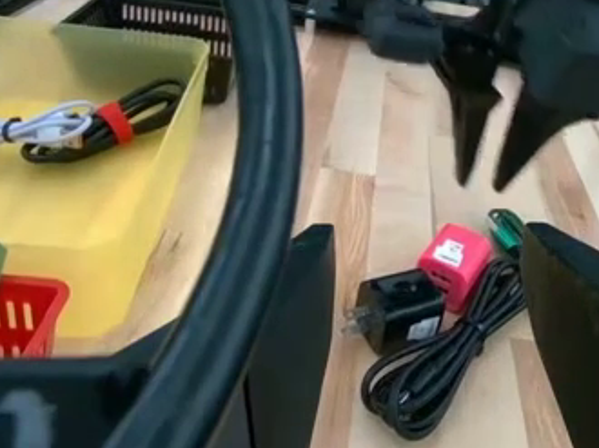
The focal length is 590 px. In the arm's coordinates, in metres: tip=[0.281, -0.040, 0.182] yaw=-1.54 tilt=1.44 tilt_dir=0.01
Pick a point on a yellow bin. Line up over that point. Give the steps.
Yellow bin: pixel (73, 214)
Spot straight below the gripper: below the image
Gap right in the image ≈ -0.180 m
Gap up in the image ≈ 0.222 m
Image right, in the arm's axes = (cos(yaw), sin(yaw)) = (cos(-1.54), sin(-1.54)) = (0.031, -1.000)
Image up, in the arm's axes = (-sin(yaw), cos(yaw)) = (1.000, 0.031)
Move = gap right · image right + gap up · image up = -0.180 · (0.031, -1.000) + 0.222 · (1.000, 0.031) = (0.216, 0.187) m
Goal = tip + move = (0.281, -0.040) + (0.216, 0.187) = (0.497, 0.147) m
Length of the move = √(0.216² + 0.187²) = 0.286 m
Lined up already (within 0.02 m)? 0.286 ≥ 0.02, so no
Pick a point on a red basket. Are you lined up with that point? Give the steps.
Red basket: pixel (28, 298)
Spot straight below the gripper: below the image
Gap right in the image ≈ -0.141 m
Gap up in the image ≈ 0.101 m
Image right, in the arm's axes = (cos(yaw), sin(yaw)) = (cos(-1.54), sin(-1.54)) = (0.031, -1.000)
Image up, in the arm's axes = (-sin(yaw), cos(yaw)) = (1.000, 0.031)
Move = gap right · image right + gap up · image up = -0.141 · (0.031, -1.000) + 0.101 · (1.000, 0.031) = (0.097, 0.144) m
Goal = tip + move = (0.281, -0.040) + (0.097, 0.144) = (0.378, 0.104) m
Length of the move = √(0.097² + 0.144²) = 0.174 m
Lined up (within 0.02 m)? 0.174 ≥ 0.02, so no
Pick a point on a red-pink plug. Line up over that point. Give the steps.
Red-pink plug: pixel (456, 258)
Spot straight below the gripper: below the image
Gap right in the image ≈ 0.058 m
Gap up in the image ≈ 0.190 m
Image right, in the arm's axes = (cos(yaw), sin(yaw)) = (cos(-1.54), sin(-1.54)) = (0.031, -1.000)
Image up, in the arm's axes = (-sin(yaw), cos(yaw)) = (1.000, 0.031)
Move = gap right · image right + gap up · image up = 0.058 · (0.031, -1.000) + 0.190 · (1.000, 0.031) = (0.192, -0.052) m
Goal = tip + move = (0.281, -0.040) + (0.192, -0.052) = (0.473, -0.092) m
Length of the move = √(0.192² + (-0.052)²) = 0.199 m
Lined up already (within 0.02 m)? 0.199 ≥ 0.02, so no
